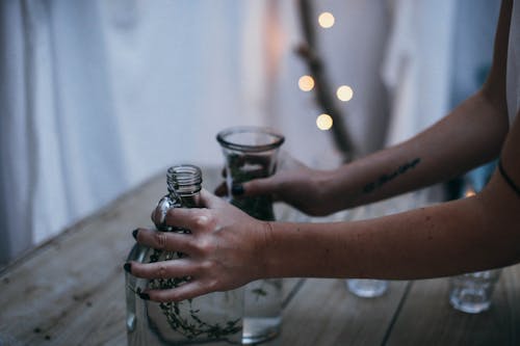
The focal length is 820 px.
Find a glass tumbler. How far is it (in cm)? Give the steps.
Location: (239, 170)
Endpoints: (248, 127), (264, 339)
Apparent span = √((264 − 248)² + (339 − 127)²) = 213 px
True span ≈ 25.4 cm
Distance = focal length × true span / apparent span = 820 × 25.4 / 213 = 97.8 cm
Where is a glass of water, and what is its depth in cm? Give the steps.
Location: (473, 290)
Endpoints: (451, 304), (500, 272)
Apparent span = √((500 − 451)² + (304 − 272)²) = 59 px
True span ≈ 7.4 cm
Distance = focal length × true span / apparent span = 820 × 7.4 / 59 = 102.8 cm
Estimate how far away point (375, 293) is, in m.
1.057
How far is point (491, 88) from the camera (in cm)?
105.4
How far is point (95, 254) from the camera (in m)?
1.128
